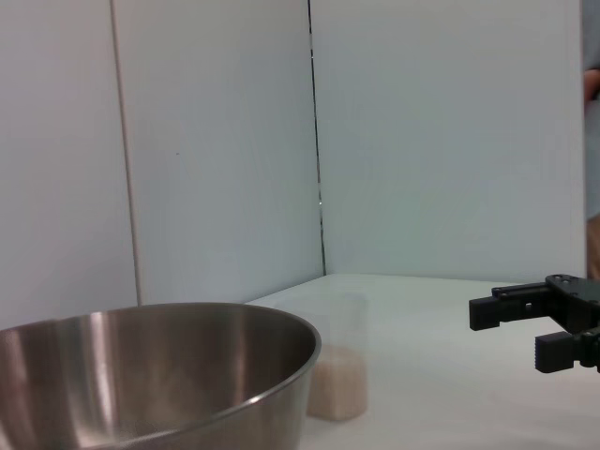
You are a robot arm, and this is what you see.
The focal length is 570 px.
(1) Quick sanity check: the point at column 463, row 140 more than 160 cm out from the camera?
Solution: No.
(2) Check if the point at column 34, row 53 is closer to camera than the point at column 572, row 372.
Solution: No.
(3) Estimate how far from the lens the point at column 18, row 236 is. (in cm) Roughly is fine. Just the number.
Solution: 54
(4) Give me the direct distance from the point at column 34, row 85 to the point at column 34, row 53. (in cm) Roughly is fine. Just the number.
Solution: 3
